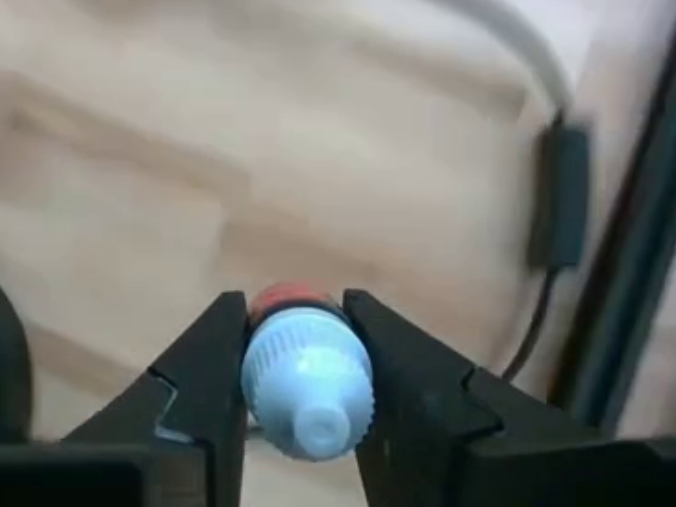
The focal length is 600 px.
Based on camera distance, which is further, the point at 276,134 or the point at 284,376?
the point at 276,134

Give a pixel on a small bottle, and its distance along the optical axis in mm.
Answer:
[300, 378], 73 mm

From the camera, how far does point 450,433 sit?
0.071 meters

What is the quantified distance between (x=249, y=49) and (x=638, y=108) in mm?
169

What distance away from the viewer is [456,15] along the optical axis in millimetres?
273

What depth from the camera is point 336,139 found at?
269 mm

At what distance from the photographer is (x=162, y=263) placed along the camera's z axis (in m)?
0.263

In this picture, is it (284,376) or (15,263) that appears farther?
(15,263)

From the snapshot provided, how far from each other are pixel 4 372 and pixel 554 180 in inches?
9.26

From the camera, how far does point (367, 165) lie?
0.268 metres

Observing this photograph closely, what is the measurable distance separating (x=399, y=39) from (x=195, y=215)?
0.396 feet

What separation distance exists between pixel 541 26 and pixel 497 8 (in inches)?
0.81

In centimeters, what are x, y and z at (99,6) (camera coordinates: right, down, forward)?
(-11.4, -11.9, 27.1)

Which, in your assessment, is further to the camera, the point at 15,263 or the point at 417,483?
the point at 15,263

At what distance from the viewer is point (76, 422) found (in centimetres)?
25.7

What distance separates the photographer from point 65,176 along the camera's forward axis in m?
0.265

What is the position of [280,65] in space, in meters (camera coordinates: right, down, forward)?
(-0.026, -0.086, 0.270)

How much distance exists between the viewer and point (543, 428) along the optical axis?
6.8cm
